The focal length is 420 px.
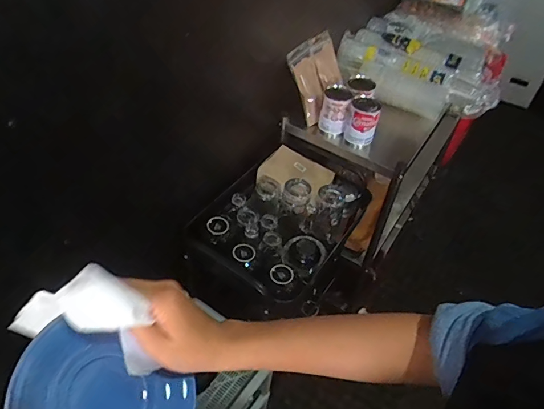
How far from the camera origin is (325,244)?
38.20 inches

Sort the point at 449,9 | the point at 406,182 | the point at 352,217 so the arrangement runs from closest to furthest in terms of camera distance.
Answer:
the point at 352,217 < the point at 449,9 < the point at 406,182

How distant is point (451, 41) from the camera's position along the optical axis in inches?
47.84

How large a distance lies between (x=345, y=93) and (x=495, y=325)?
0.794 meters

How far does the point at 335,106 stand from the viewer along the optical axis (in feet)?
3.305

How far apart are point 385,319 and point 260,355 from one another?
0.129 meters

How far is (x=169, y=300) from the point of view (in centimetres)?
34.2

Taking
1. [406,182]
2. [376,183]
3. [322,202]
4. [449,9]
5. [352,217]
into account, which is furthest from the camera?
[406,182]

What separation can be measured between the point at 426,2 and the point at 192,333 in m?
1.493

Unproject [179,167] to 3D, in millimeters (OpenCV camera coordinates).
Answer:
(-209, -84, 950)

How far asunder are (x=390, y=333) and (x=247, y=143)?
74.0cm

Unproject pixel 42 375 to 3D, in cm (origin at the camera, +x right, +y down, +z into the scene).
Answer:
(-16.5, 12.2, 30.0)

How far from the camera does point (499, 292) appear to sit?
6.365 ft

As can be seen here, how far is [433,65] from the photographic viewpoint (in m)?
1.227

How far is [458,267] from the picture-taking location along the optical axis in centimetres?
193.5

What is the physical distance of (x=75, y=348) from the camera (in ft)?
1.074

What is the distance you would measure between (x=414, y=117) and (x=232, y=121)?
501 mm

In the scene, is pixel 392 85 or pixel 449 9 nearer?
pixel 392 85

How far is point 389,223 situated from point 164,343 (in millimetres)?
1159

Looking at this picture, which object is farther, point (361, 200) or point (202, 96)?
point (361, 200)

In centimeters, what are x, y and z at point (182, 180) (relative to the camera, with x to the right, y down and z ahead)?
(-20.6, -5.4, 95.8)

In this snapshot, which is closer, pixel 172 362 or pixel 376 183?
pixel 172 362

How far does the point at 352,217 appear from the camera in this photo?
1.055 meters
